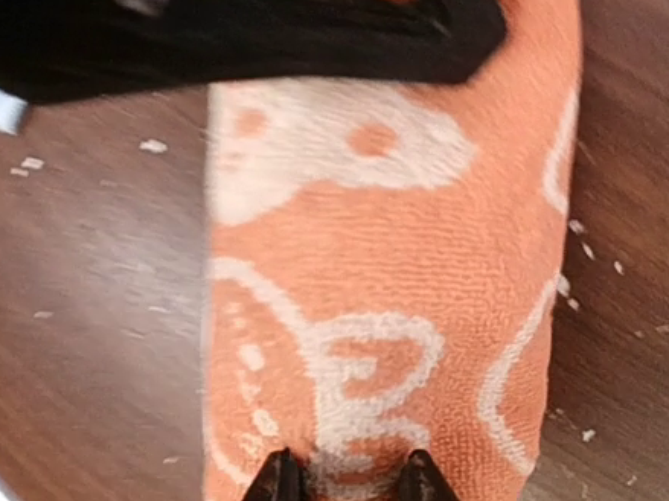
How far is the orange towel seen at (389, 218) from my fingertips, in inches? Leave out the unit. Answer: 2.0
